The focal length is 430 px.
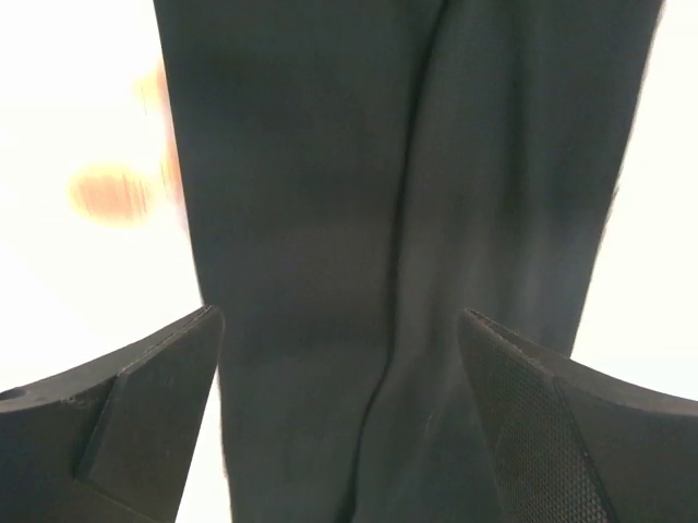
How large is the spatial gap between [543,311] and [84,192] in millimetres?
260

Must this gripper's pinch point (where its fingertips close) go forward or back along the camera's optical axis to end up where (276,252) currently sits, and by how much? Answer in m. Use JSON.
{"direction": "forward", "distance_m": 0.069}

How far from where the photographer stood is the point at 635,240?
25.8 centimetres

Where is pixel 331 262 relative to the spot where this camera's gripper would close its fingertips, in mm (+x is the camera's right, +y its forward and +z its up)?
(-4, 77, 20)

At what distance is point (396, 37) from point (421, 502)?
0.302m

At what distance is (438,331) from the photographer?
25.2 cm

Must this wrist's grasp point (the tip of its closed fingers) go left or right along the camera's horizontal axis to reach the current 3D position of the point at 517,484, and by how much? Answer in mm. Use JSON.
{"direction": "right", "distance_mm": 43}

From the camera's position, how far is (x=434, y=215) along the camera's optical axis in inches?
8.85

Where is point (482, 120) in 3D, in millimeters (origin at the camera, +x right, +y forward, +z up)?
(70, 208, 71)

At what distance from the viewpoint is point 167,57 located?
176 millimetres

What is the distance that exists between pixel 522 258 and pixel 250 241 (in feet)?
0.506

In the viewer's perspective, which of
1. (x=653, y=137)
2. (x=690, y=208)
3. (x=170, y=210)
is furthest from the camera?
(x=690, y=208)

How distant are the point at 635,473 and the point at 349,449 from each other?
9.28 inches

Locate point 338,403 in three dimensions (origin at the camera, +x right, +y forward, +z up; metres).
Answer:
(-0.001, 0.260, -0.084)

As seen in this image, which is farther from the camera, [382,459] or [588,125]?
[382,459]

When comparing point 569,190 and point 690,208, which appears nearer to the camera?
point 569,190

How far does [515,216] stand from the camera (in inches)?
9.12

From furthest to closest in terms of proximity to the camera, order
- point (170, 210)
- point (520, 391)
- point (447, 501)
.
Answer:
point (447, 501) > point (170, 210) > point (520, 391)

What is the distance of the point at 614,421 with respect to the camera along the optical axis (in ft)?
0.209

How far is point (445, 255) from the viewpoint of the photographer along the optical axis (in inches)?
9.28

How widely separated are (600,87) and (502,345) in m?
0.178

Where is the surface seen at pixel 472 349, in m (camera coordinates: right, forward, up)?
(0.041, 0.133, -0.026)

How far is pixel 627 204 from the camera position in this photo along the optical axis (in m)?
0.247

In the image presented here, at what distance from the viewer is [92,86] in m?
0.177

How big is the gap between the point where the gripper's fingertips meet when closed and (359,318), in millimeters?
93

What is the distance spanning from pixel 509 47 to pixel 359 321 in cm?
15.6

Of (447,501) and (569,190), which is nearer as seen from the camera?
(569,190)
